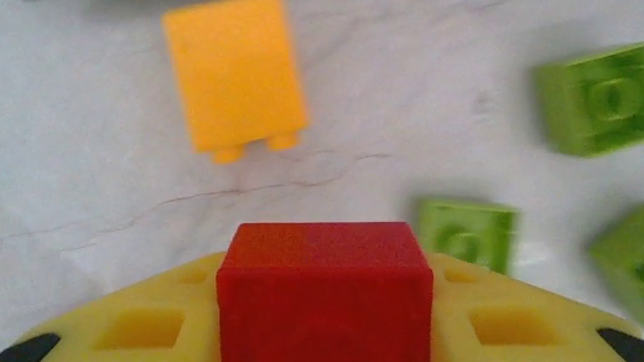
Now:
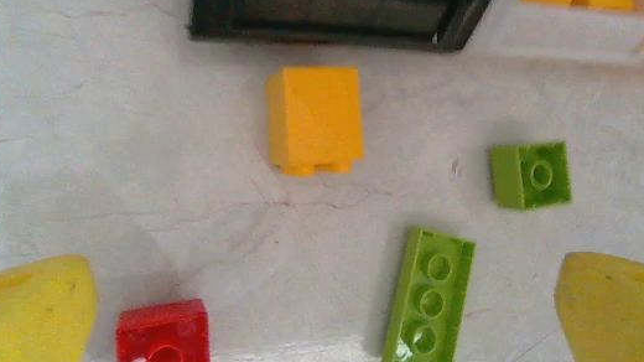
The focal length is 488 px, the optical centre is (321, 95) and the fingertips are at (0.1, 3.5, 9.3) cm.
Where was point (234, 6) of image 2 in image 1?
out of view
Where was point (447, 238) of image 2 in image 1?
[474, 210]
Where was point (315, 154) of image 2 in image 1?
[231, 133]
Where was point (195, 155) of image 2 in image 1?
[100, 147]
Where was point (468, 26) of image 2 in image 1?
out of view
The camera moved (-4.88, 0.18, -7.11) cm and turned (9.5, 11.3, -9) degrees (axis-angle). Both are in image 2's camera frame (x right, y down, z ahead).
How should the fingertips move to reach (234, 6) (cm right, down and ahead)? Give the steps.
Same point in image 1: out of view, so can't triangulate
Depth by eye ≈ 17.6 cm
Right of the camera = (x - centre x) × depth / focal length = (234 - 321) × 17.6 / 488 = -3.1 cm
Down from the camera = (y - centre y) × depth / focal length = (6 - 95) × 17.6 / 488 = -3.2 cm
From the fingertips = (right, down, depth) - fingertips = (-3.1, -3.2, 17.6) - (0.1, 3.5, 9.3) = (-3.2, -6.7, 8.3) cm
Is that point where the fingertips would close? no
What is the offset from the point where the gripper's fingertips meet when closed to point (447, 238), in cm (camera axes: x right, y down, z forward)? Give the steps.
Same point in image 1: (474, 210)
Lens distortion: small
Corrected for the turn = (474, 210) rotated by (-9.5, -11.3, 9) degrees = (353, 309)
Parallax in x = 353 - 447 = -94 px
Pixels from centre = 353 - 321 = 32 px
Depth = (focal length × move right - pixels from centre × move ahead) / parallax = (488 × (-4.88) - 32 × (-7.11)) / (-94) = (-2381.44 - (-227.52)) / (-94) = -2153.92 / (-94) = 22.9 cm
Right of the camera = (x - centre x) × depth / focal length = (447 - 321) × 22.9 / 488 = 5.9 cm
Down from the camera = (y - centre y) × depth / focal length = (238 - 95) × 22.9 / 488 = 6.7 cm
From the fingertips = (right, down, depth) - fingertips = (5.9, 6.7, 22.9) - (0.1, 3.5, 9.3) = (5.8, 3.2, 13.6) cm
Is that point where the fingertips would close? no
